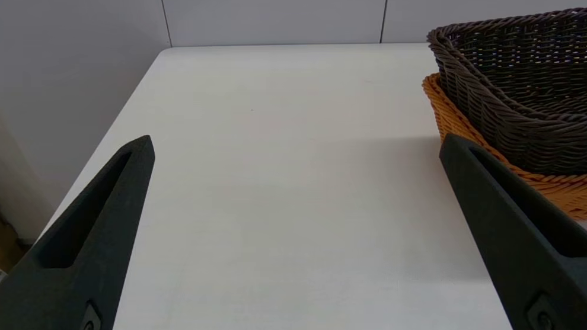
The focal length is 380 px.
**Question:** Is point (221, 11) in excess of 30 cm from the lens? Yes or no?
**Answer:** Yes.

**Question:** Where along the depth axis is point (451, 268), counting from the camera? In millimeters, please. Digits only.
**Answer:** 347

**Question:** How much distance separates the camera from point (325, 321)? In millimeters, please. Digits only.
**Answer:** 305

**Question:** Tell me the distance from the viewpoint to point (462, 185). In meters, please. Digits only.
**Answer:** 0.113

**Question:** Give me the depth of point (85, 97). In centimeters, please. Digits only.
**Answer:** 77.6

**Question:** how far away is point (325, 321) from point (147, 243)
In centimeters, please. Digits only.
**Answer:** 18.1

